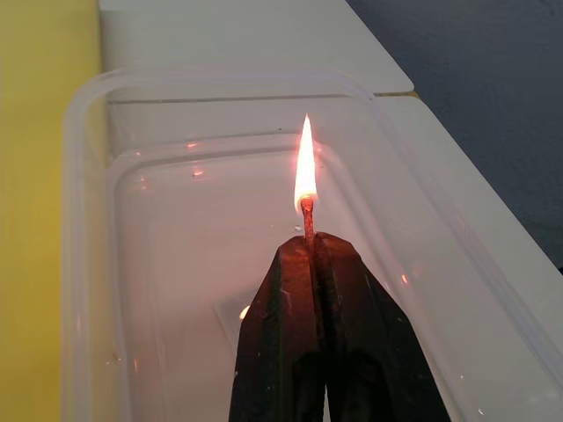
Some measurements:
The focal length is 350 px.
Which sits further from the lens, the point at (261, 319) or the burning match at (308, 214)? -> The burning match at (308, 214), I'd say.
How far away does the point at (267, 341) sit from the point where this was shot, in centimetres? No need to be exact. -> Roughly 6 centimetres.
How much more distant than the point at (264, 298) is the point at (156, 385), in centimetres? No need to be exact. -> Looks like 5 centimetres.
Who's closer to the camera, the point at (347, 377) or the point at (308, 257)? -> The point at (347, 377) is the nearer one.
